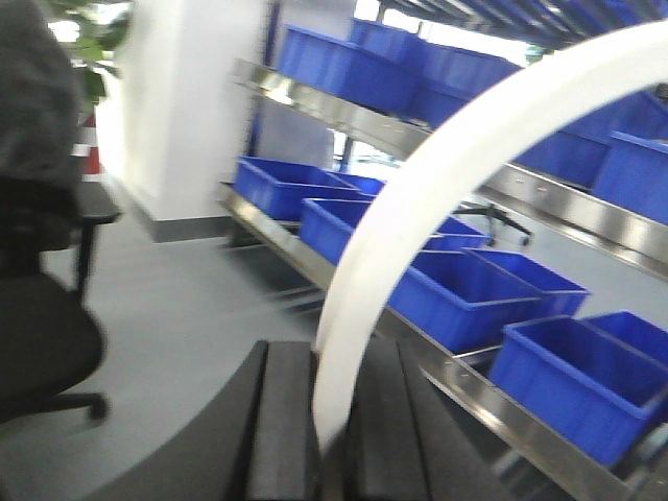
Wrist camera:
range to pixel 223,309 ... 7.4 feet
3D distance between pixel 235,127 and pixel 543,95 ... 8.1 feet
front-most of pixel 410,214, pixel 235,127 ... Pixel 410,214
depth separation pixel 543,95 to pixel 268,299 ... 7.6 feet
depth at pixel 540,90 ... 0.3 feet
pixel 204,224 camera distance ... 9.0 feet
